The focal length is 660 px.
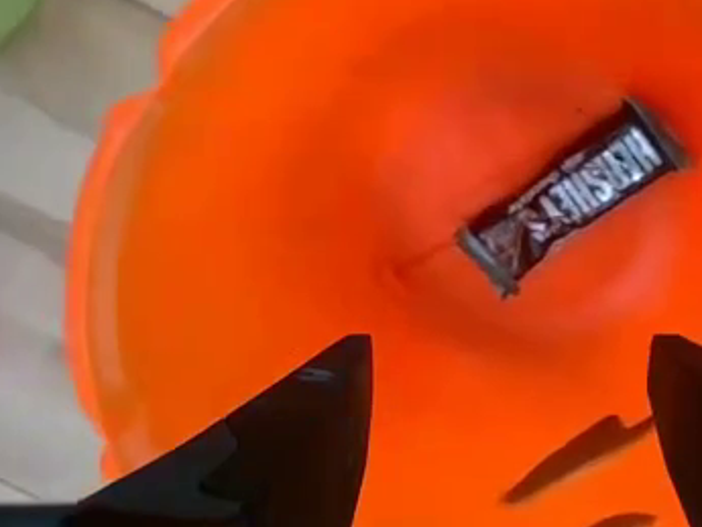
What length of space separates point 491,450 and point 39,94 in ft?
0.684

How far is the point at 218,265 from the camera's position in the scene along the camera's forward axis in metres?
0.165

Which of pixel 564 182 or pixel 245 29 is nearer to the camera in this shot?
pixel 245 29

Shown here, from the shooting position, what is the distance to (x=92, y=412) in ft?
0.435

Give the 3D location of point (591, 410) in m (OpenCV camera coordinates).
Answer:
(0.087, 0.053, 0.229)

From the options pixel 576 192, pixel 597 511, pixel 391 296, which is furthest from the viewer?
pixel 391 296

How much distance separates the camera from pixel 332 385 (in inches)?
3.36

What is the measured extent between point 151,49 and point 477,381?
0.549 feet

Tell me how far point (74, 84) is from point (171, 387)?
0.156 meters

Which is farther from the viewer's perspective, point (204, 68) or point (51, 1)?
point (51, 1)

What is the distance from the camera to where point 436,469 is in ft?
0.701

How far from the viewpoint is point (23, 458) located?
0.329 metres

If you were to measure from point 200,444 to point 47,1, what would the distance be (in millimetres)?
228

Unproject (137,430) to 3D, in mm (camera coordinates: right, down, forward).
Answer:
(-42, 33, 141)

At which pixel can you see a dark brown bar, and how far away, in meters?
(576, 196), 0.221 meters

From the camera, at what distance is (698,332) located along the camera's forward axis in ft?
0.691

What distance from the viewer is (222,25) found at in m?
0.106

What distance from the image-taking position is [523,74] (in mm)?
214
